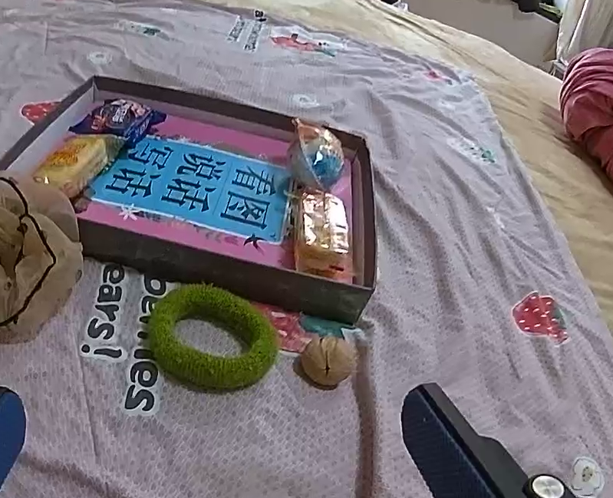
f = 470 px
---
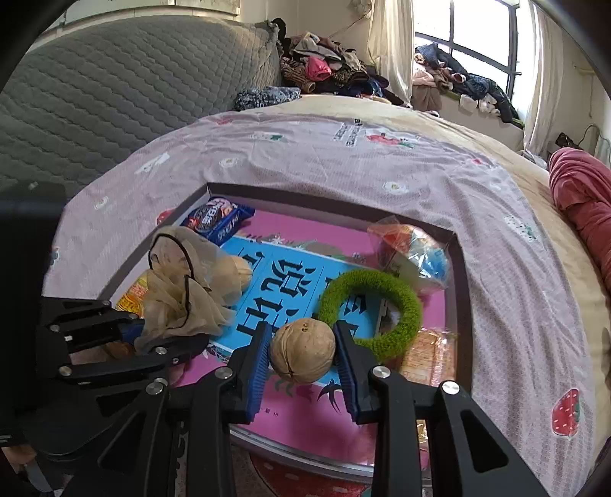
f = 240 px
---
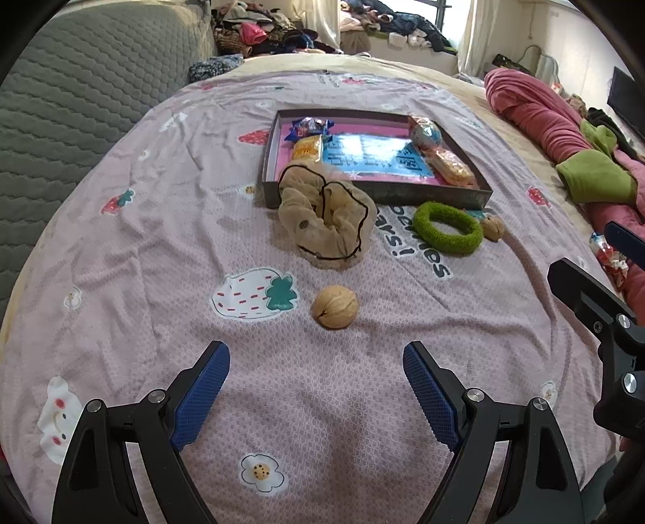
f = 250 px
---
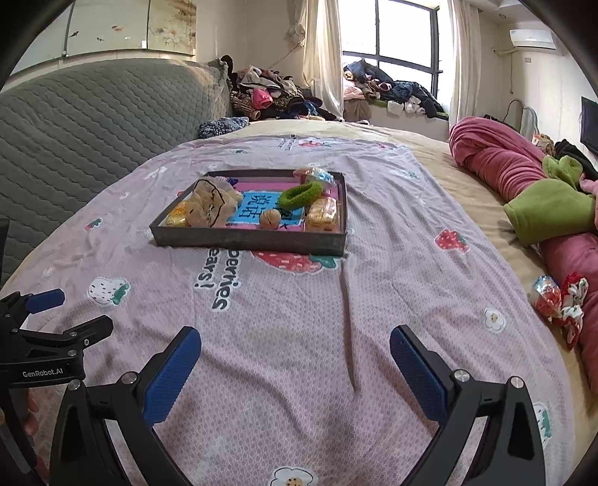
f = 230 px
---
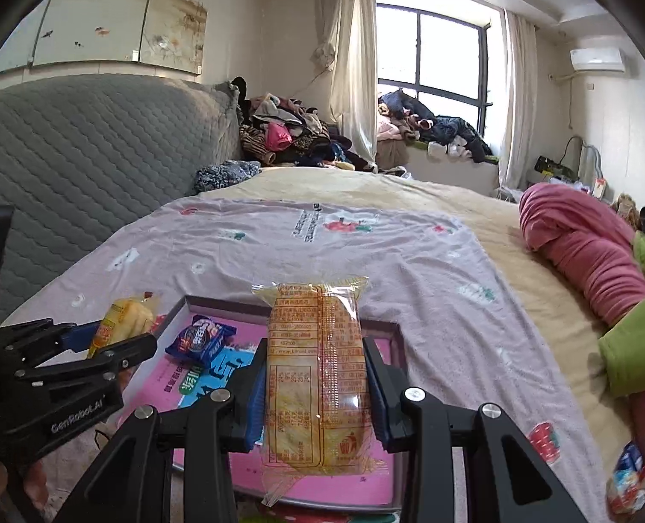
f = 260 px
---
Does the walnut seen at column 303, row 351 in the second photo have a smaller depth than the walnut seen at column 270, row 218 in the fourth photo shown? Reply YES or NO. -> YES
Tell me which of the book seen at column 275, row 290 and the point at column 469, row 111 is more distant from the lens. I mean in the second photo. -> point at column 469, row 111
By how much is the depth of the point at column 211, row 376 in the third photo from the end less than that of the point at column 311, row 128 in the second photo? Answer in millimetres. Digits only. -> 400
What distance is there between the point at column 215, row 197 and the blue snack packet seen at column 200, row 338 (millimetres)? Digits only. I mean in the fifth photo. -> 768
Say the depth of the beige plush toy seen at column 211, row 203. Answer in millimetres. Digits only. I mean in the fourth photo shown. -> 337
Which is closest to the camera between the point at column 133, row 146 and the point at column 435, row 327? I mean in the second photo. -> point at column 435, row 327
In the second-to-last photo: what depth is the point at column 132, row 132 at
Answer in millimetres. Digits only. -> 658
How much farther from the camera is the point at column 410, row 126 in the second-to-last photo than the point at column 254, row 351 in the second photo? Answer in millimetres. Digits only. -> 2091
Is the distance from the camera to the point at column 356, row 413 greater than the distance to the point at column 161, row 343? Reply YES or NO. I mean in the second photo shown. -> NO
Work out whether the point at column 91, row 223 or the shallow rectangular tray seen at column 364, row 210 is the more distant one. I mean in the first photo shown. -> shallow rectangular tray seen at column 364, row 210
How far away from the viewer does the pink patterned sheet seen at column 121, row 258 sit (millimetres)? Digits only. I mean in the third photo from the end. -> 218
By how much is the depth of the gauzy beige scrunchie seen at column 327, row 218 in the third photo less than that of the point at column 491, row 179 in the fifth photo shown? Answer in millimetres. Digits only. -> 2060
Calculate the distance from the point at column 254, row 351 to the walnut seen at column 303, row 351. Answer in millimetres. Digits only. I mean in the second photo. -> 21
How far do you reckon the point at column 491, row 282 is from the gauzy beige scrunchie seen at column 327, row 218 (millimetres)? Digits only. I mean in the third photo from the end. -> 181
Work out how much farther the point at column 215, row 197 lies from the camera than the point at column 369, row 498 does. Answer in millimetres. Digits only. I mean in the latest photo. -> 771
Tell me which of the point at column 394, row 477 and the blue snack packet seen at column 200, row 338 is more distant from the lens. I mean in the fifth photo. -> blue snack packet seen at column 200, row 338
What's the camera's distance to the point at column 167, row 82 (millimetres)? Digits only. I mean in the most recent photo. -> 878
